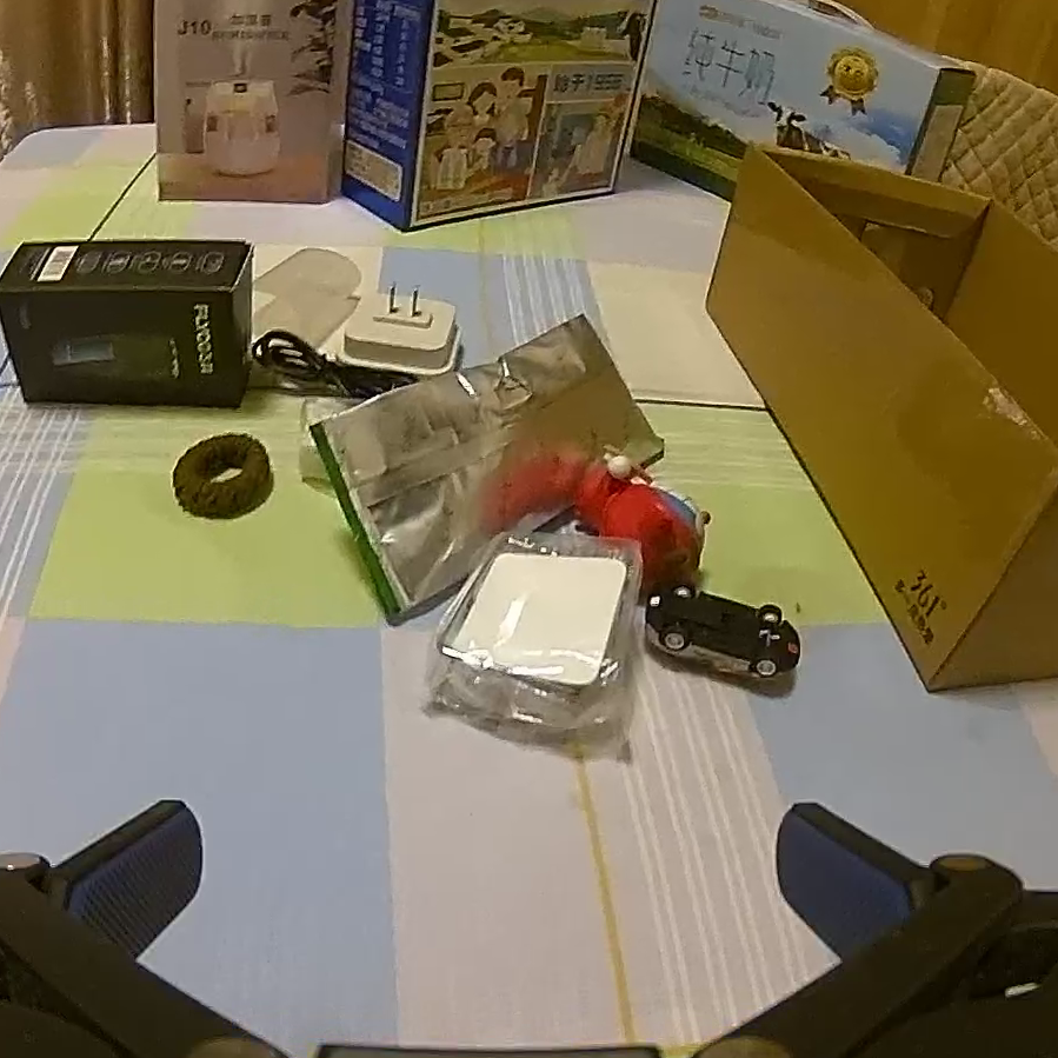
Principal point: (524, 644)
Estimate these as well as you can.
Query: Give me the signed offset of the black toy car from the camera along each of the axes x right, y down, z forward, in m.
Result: 0.095, 0.015, 0.345
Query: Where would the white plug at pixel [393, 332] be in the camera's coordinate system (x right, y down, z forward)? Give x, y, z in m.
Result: -0.053, -0.142, 0.456
